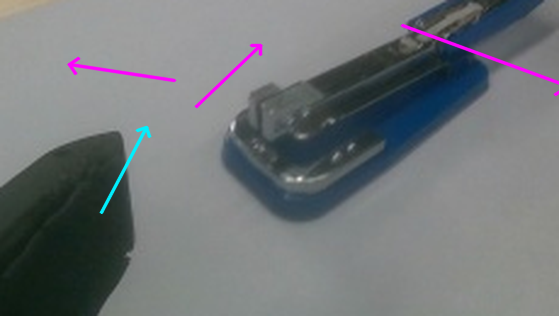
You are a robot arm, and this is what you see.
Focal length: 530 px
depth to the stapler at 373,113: 0.22 meters
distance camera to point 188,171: 0.22 meters
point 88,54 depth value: 0.29 meters
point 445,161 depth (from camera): 0.22 meters
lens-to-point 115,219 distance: 0.09 meters
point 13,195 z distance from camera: 0.07 meters
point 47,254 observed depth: 0.07 meters
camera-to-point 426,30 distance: 0.24 meters
